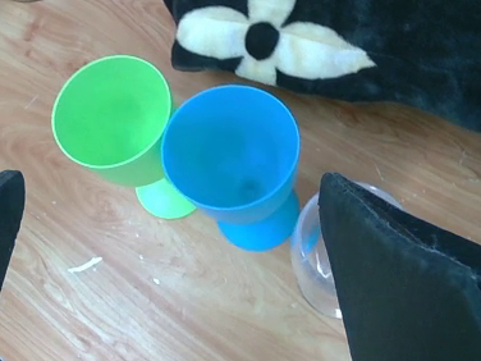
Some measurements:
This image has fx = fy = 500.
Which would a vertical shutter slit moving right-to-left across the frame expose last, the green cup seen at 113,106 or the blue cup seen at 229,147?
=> the green cup
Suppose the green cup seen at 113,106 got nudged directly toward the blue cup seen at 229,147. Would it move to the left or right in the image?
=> right
